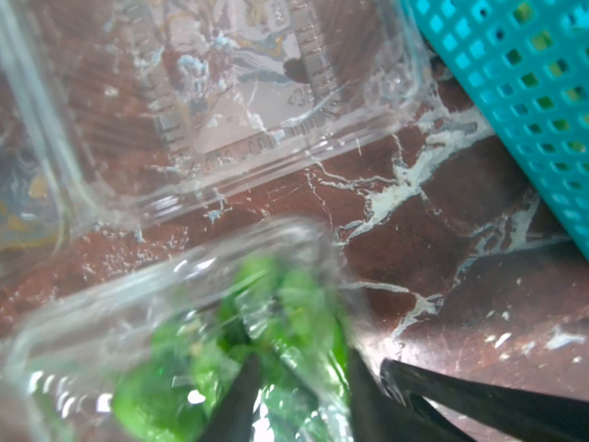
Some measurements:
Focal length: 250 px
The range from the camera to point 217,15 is 5.4 inches.
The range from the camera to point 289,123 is 5.6 inches.
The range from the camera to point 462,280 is 5.9 inches.
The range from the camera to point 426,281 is 5.9 inches.
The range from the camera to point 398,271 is 5.9 inches.
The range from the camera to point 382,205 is 5.7 inches.
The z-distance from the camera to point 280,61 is 5.5 inches.
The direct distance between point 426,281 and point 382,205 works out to 2.1 inches.
